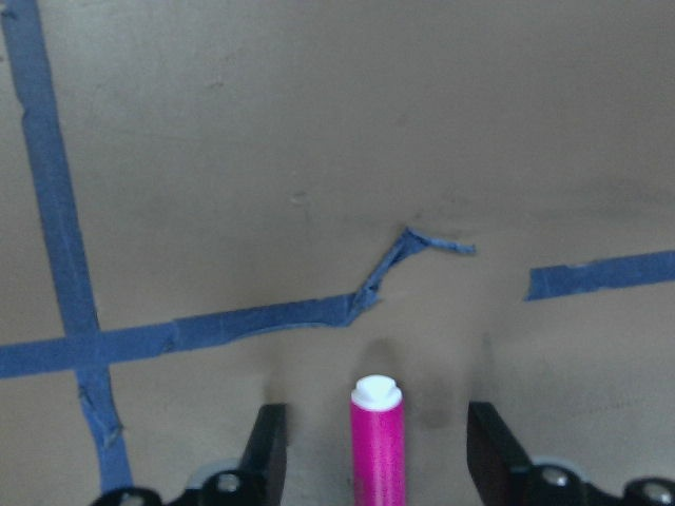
camera range to the point at (585, 108) (meters): 0.147
3D distance between the point at (80, 412) and the point at (585, 108) (meters): 0.178
the point at (375, 157)–the point at (617, 168) distance (meters): 0.076
viewer distance to the point at (80, 412) (meters): 0.146
lens-to-point at (584, 389) distance (meters): 0.160
the point at (375, 157) distance from viewpoint (meters): 0.144
